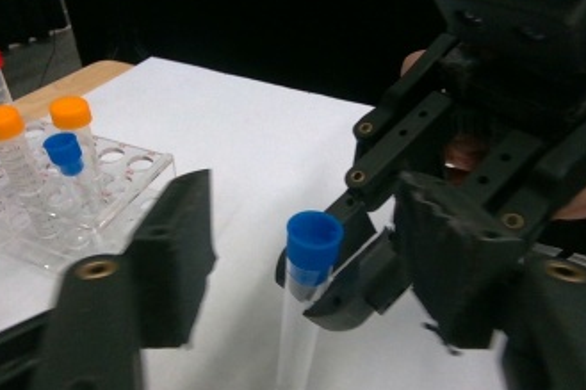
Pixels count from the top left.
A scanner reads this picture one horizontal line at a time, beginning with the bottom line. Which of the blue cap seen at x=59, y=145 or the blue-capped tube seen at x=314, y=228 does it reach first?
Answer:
the blue-capped tube
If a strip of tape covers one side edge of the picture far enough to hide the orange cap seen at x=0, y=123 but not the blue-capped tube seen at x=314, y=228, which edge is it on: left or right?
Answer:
left
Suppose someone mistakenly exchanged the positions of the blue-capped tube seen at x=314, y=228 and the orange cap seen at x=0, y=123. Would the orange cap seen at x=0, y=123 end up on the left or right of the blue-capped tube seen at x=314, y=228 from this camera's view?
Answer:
right
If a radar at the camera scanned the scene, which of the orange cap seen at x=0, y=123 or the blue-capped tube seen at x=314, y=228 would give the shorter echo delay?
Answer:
the blue-capped tube
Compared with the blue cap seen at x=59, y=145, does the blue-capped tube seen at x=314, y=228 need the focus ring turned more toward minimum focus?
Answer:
yes
